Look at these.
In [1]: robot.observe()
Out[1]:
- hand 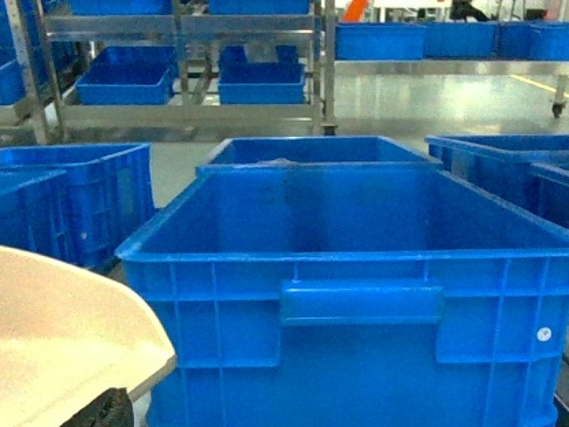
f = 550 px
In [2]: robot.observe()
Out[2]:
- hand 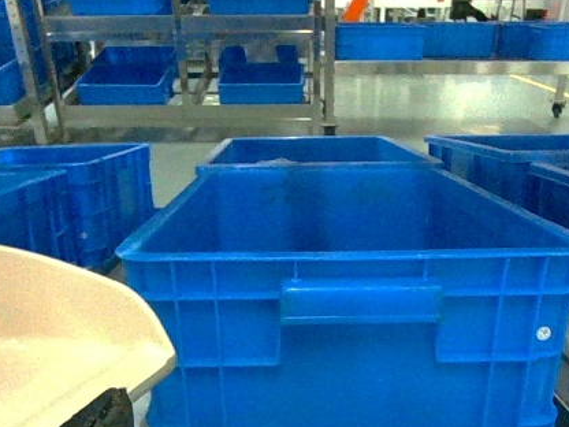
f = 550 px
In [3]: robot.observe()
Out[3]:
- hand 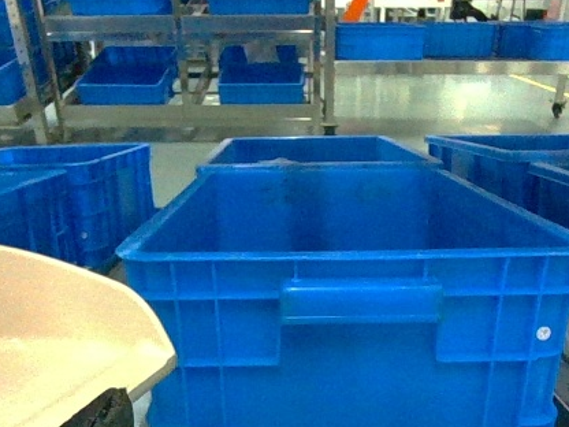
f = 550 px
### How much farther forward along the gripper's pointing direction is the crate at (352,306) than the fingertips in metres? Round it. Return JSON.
{"value_m": 0.22}

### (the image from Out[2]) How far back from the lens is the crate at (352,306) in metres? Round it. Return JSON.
{"value_m": 0.34}

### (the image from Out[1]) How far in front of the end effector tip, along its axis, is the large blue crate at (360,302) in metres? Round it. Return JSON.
{"value_m": 0.22}

